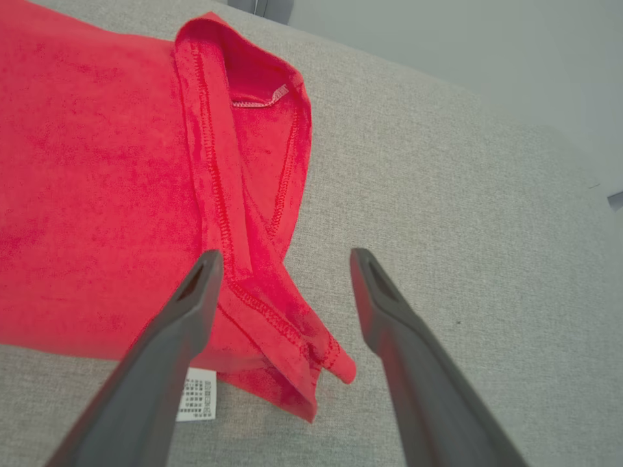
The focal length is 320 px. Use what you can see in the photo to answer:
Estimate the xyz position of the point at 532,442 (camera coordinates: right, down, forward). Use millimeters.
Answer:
(155, 147, 236)

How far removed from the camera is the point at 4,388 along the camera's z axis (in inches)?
5.15

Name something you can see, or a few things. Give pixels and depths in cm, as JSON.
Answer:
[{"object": "shirt", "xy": [19, 162], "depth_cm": 13.0}]

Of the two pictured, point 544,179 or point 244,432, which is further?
point 544,179

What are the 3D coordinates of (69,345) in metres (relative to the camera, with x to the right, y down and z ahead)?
(-0.116, 0.054, 0.139)

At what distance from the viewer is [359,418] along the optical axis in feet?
0.632

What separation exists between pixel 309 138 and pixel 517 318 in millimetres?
211

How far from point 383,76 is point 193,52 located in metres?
0.190

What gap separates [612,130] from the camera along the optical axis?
66.8cm

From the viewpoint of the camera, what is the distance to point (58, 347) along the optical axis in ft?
0.457

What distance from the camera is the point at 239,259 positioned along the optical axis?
0.172 m

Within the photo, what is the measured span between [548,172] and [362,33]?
396 millimetres

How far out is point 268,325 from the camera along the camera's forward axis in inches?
6.57

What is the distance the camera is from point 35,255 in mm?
132

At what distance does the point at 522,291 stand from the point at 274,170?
0.221 m

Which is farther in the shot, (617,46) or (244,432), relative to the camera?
(617,46)

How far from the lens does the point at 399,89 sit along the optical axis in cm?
31.4

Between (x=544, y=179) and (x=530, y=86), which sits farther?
(x=530, y=86)
